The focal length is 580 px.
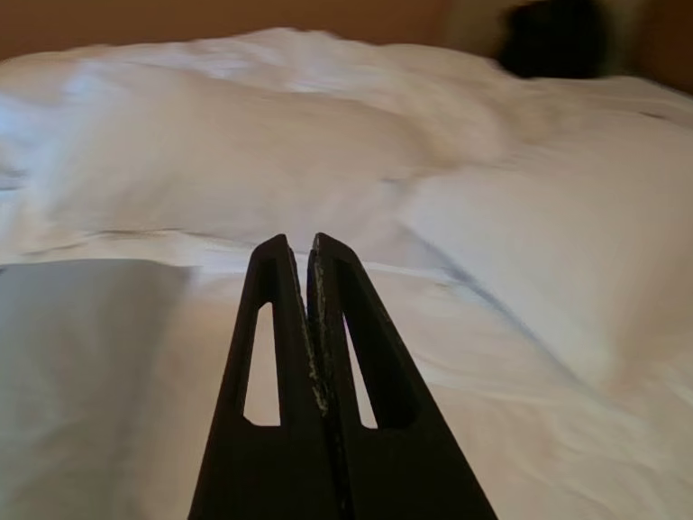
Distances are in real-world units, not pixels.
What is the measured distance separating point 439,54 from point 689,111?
69.3cm

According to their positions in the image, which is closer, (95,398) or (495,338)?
(95,398)

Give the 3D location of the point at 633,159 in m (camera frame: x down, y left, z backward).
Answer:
(-0.164, -0.464, -1.030)

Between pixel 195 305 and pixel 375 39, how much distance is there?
6.435 ft

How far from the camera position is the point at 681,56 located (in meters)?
1.865

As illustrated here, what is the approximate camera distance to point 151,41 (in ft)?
7.184

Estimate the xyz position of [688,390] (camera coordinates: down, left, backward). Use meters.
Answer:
(0.170, -0.435, -0.808)

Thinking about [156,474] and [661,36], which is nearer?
[156,474]

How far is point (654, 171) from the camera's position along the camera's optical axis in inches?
39.68

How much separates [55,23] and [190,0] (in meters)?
0.510

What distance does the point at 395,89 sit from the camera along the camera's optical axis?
1.319 m

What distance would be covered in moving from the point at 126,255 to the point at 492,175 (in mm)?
599

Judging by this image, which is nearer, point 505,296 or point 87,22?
point 505,296

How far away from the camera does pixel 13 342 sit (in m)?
0.476

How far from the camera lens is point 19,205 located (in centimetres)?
91.7

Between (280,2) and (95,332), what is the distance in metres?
2.048

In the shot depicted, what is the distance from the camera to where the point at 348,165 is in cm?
98.8

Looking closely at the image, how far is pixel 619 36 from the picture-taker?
2101mm

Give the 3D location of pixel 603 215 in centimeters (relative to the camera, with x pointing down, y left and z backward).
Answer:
(-6.3, -36.8, -90.7)

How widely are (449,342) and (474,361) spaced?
46 mm

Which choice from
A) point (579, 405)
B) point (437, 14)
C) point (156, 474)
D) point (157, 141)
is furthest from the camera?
point (437, 14)

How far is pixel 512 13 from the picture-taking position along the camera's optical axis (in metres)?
2.143

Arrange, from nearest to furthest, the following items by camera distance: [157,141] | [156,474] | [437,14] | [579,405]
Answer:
[156,474], [579,405], [157,141], [437,14]
